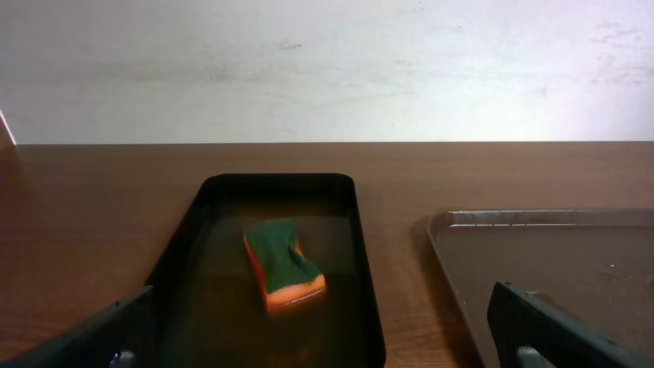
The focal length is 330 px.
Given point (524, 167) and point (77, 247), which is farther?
point (524, 167)

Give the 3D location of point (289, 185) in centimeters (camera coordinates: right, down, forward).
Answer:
(-5.0, 0.1, 43.5)

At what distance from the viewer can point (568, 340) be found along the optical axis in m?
0.065

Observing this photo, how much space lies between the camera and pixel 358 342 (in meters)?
0.269

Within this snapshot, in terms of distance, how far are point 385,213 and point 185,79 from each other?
408 mm

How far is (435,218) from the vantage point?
0.401 meters

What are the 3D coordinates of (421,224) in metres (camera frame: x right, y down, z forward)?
(0.116, 0.049, 0.411)

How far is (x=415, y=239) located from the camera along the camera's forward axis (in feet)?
1.262

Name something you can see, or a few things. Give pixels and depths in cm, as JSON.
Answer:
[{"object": "sponge", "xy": [283, 267], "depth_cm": 30.6}]

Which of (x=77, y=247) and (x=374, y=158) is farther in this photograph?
(x=374, y=158)

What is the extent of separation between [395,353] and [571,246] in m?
0.256

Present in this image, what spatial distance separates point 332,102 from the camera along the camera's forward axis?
59.2 cm

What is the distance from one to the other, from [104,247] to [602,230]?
0.585 m

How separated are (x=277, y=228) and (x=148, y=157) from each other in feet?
1.157

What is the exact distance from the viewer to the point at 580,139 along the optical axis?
64.3 centimetres

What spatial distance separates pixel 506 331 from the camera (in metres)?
0.085

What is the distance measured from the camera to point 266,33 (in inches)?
20.96
